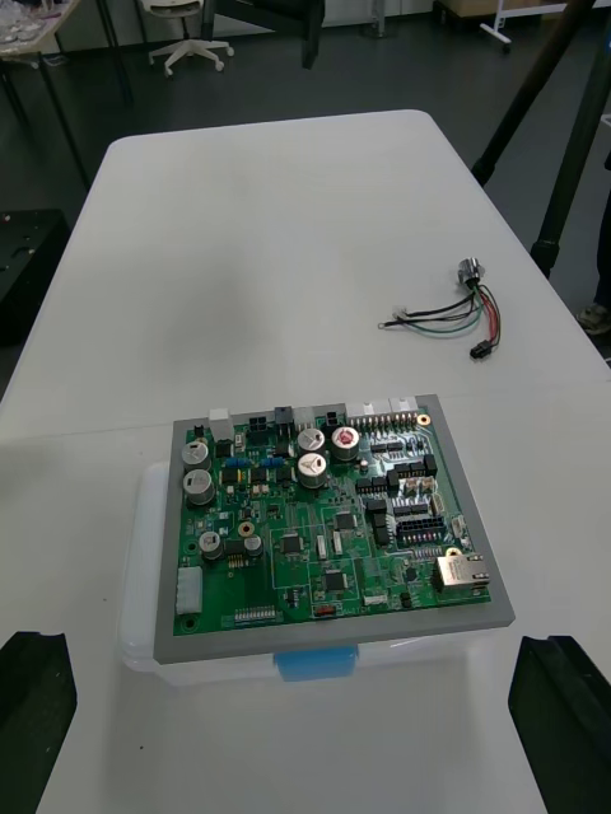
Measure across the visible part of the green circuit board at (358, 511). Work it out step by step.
Physical size ≈ 17.0 cm
Edge pixels: (179, 530), (456, 501)
Size in pixels = sqrt((456 - 179)^2 + (530 - 501)^2) = 279 px
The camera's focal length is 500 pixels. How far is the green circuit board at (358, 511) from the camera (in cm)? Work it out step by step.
Depth = focal length * physical size / size in pixels = 500 * 17.0 / 279 = 30.5 cm
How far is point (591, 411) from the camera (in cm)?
53.4
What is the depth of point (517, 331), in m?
0.627
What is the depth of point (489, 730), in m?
0.348
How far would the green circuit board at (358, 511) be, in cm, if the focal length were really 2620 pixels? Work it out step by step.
Depth = focal length * physical size / size in pixels = 2620 * 17.0 / 279 = 159.6 cm
